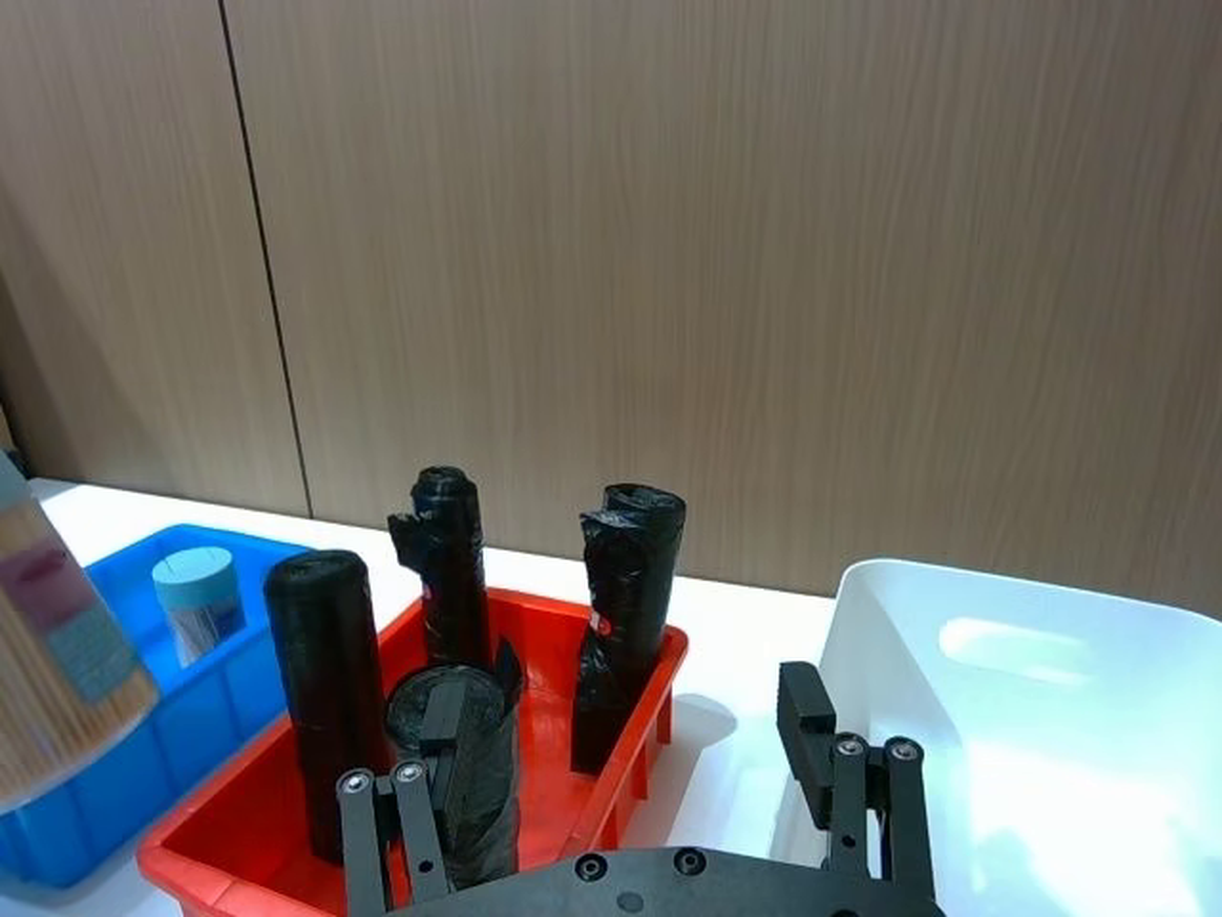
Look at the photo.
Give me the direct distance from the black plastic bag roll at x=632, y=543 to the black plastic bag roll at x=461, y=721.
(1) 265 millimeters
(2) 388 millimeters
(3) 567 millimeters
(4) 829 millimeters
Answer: 1
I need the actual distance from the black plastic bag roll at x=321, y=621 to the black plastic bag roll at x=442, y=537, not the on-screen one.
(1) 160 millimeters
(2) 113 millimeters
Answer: 2
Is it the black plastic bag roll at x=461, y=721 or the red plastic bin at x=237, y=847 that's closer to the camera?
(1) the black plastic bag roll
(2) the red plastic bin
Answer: 1
